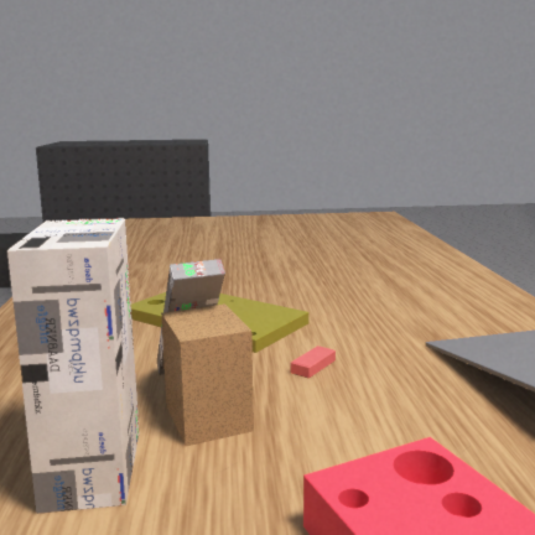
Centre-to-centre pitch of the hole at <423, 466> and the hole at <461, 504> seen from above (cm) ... 3.9 cm
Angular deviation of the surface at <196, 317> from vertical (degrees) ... 90°
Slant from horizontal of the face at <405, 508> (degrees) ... 0°
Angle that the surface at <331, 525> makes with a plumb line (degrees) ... 0°
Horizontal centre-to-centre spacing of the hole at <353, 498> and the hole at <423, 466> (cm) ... 5.5 cm
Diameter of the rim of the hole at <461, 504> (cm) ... 2.2 cm
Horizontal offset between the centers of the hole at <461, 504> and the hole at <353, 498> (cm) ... 6.0 cm
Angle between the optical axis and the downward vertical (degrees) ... 75°
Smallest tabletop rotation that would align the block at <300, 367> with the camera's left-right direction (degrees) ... 53°
